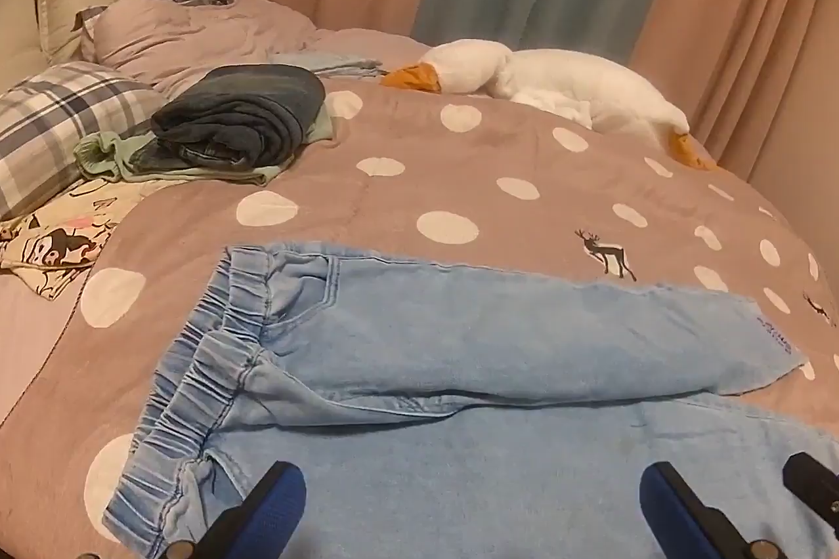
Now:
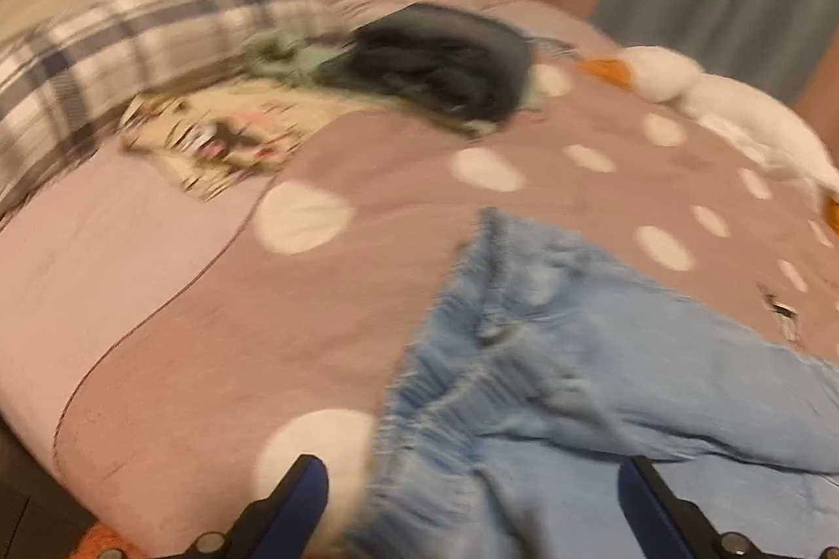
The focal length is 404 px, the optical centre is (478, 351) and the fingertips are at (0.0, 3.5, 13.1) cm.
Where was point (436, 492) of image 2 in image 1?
[161, 470]
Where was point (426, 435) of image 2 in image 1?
[155, 434]
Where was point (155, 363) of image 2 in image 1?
[24, 432]
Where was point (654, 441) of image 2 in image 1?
[385, 406]
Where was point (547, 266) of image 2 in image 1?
[289, 278]
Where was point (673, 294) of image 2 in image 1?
[439, 267]
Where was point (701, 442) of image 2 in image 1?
[451, 397]
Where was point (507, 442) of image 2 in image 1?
[241, 433]
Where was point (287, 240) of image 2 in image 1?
[102, 317]
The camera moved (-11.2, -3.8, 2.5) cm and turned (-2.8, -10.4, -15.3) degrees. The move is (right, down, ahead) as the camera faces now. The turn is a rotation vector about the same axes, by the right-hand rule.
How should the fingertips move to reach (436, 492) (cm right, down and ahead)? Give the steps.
Match in image 1: (161, 470)
Lens distortion: too large to triangulate
Depth ≈ 13.5 cm
Right of the camera ≈ -1.5 cm
Down from the camera ≈ 5.0 cm
From the fingertips = (right, down, depth) - fingertips = (-1.5, 5.0, 13.5) - (0.0, 3.5, 13.1) = (-1.5, 1.5, 0.4) cm
Between the fingers? maybe
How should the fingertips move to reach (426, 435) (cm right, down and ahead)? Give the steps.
Match in image 1: (155, 434)
Lens distortion: too large to triangulate
Depth ≈ 15.1 cm
Right of the camera = (x - centre x) · depth / focal length = (426 - 478) · 15.1 / 404 = -1.9 cm
Down from the camera = (y - centre y) · depth / focal length = (435 - 351) · 15.1 / 404 = 3.1 cm
From the fingertips = (right, down, depth) - fingertips = (-1.9, 3.1, 15.1) - (0.0, 3.5, 13.1) = (-1.9, -0.4, 2.0) cm
Between the fingers? no
